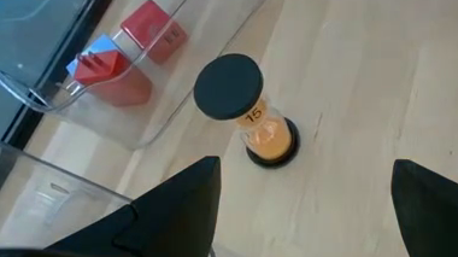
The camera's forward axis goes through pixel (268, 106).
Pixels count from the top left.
- Tell me the x, y, z offset in centimetres from the gripper's fingertips to the orange-sand hourglass, along camera axes x right, y down, z forward.
= -3.5, -2.6, 13.5
